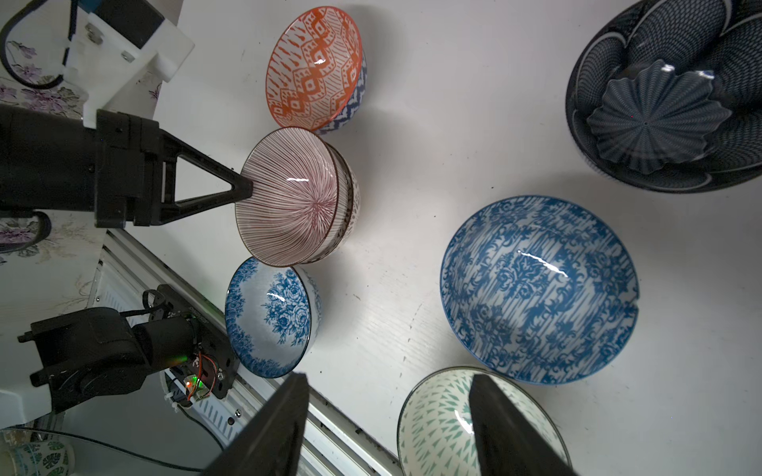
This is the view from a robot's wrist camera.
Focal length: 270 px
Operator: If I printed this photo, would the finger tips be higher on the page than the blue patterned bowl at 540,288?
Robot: no
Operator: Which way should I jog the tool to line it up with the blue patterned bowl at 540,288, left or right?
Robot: right
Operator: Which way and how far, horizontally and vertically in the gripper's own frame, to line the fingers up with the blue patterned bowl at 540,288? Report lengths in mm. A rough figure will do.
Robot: 127 millimetres right, then 44 millimetres down
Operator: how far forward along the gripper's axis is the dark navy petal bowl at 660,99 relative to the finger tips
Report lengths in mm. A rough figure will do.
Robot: 148 millimetres
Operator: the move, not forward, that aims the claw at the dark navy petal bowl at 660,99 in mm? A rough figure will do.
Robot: 195 millimetres right, then 85 millimetres up
